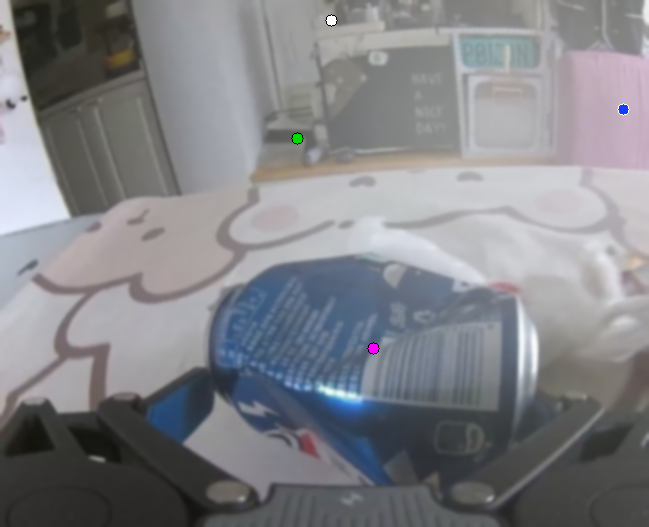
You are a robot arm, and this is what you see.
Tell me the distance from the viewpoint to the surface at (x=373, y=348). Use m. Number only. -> 0.107
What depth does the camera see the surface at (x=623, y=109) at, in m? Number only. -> 1.279
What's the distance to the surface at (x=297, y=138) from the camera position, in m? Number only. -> 2.115
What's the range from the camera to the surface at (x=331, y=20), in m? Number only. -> 1.633
